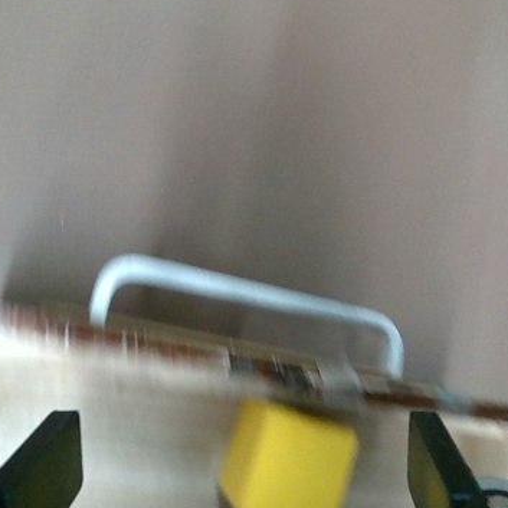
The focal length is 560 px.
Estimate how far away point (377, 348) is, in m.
0.466
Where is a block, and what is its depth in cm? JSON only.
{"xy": [289, 469], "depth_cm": 26.7}
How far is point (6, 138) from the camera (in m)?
0.396
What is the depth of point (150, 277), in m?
0.416
